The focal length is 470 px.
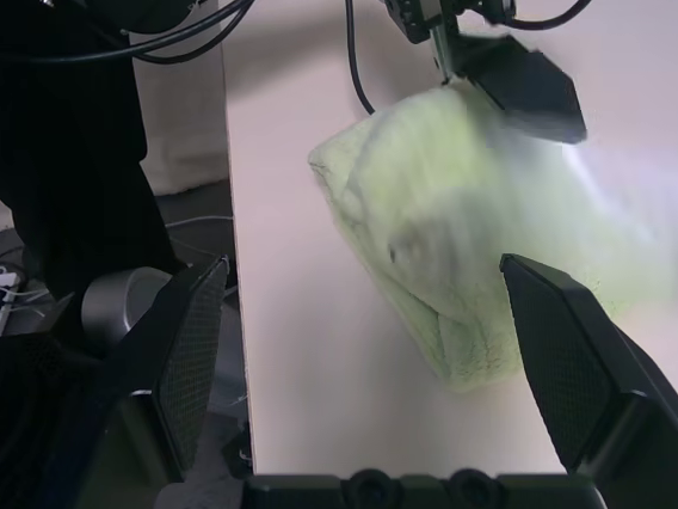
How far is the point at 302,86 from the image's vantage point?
36.0 cm

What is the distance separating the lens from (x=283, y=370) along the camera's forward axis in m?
0.228

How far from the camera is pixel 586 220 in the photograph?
0.242m

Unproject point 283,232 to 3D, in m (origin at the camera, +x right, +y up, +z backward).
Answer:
(-0.033, 0.013, -0.280)

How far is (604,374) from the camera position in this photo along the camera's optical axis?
0.082 meters

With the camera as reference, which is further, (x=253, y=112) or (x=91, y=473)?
(x=253, y=112)

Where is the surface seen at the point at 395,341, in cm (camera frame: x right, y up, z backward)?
(2.7, -4.1, -22.7)

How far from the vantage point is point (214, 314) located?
0.375 feet

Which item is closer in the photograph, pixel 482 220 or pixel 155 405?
pixel 155 405

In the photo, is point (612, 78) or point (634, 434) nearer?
point (634, 434)

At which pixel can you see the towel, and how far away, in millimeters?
[464, 231], 240 millimeters

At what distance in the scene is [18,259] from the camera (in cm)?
129.8

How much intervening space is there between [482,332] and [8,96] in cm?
57.2

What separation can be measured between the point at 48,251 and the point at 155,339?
704mm

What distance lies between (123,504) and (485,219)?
0.210 m

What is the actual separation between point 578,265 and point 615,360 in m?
0.158

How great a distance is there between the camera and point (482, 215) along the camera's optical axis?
245mm

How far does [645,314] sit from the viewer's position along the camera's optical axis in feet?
0.699
